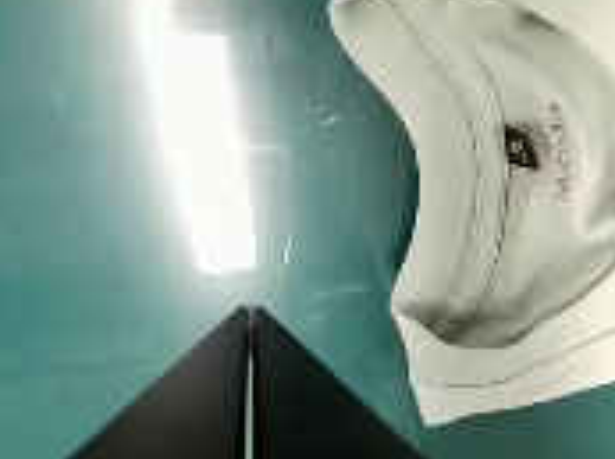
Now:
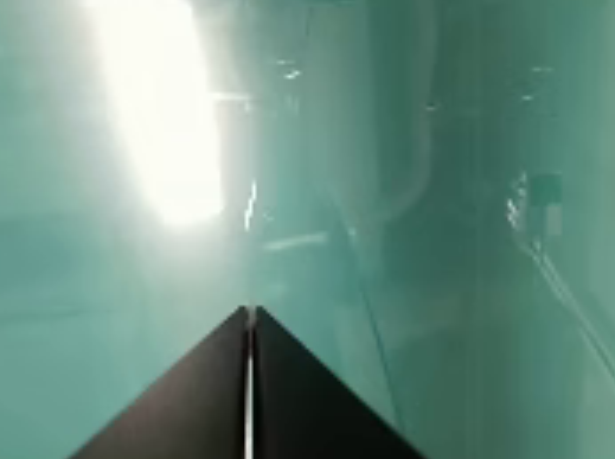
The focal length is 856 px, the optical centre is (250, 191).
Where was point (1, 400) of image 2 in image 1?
[58, 421]
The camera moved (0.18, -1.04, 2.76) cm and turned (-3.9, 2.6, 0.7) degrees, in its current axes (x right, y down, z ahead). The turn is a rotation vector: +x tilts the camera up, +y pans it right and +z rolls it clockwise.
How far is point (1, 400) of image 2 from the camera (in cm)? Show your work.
In image 1: (58, 421)
Lens distortion: small
With the camera's turn undone = (58, 421) rotated by (3.9, -2.6, -0.7) degrees = (23, 364)
Shift in y = 364 - 400 = -36 px
Pixels from centre = 364 - 191 = 173 px
Depth = (focal length × move down - pixels from centre × move ahead) / shift = (856 × (-1.04) - 173 × 2.76) / (-36) = (-890.24 - 477.48) / (-36) = -1367.72 / (-36) = 38.0 cm
